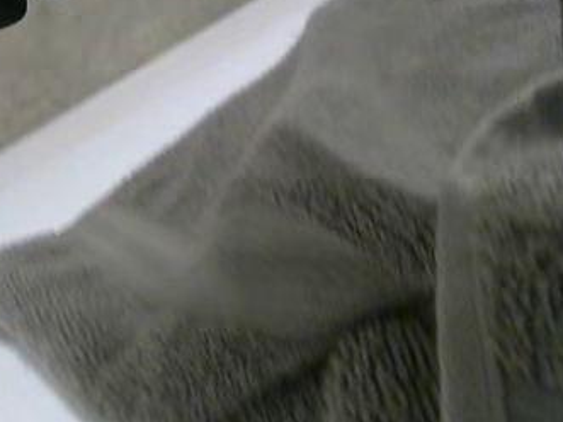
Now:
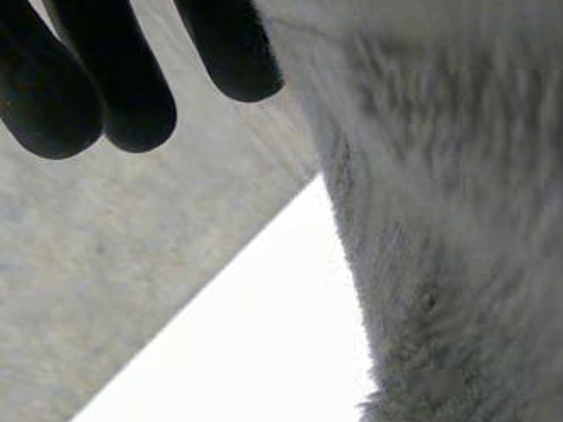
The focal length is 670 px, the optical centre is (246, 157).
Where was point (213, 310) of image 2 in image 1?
[137, 88]
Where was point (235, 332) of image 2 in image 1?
[150, 106]
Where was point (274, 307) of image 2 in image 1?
[190, 90]
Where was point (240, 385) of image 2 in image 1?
[140, 144]
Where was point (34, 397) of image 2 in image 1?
out of view
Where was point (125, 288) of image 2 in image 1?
[60, 52]
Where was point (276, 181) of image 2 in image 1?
out of view
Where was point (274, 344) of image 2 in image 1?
[180, 117]
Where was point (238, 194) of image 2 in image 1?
out of view
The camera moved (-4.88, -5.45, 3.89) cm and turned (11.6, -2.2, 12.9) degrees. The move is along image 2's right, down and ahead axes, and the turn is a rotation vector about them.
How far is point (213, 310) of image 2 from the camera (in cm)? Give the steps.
Same point in image 1: (137, 88)
Lens distortion: small
Corrected for the turn = (137, 88) rotated by (-11.6, 2.2, -12.9) degrees = (165, 246)
Disparity in y = 246 − 310 = -64 px
Pixels from centre = 246 − 157 = 89 px
Depth = (focal length × move down − pixels from centre × move ahead) / disparity = (670 × (-5.45) − 89 × 3.89) / (-64) = (-3651.5 − 346.21) / (-64) = -3997.71 / (-64) = 62.5 cm
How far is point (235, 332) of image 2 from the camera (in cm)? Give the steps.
Same point in image 1: (150, 106)
Lens distortion: small
Corrected for the turn = (150, 106) rotated by (-11.6, 2.2, -12.9) degrees = (182, 261)
Disparity in y = 261 − 332 = -71 px
Pixels from centre = 261 − 157 = 104 px
Depth = (focal length × move down − pixels from centre × move ahead) / disparity = (670 × (-5.45) − 104 × 3.89) / (-71) = (-3651.5 − 404.56) / (-71) = -4056.06 / (-71) = 57.1 cm
